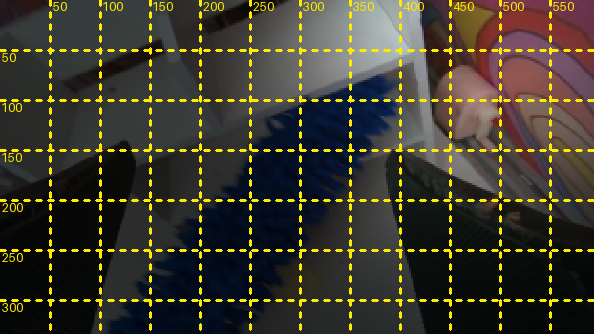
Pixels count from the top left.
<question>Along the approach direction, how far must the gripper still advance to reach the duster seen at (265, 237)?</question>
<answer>1.7 inches.</answer>
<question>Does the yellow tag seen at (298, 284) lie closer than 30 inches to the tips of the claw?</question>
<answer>Yes.</answer>
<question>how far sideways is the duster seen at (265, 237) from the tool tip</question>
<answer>0.1 inches right.</answer>
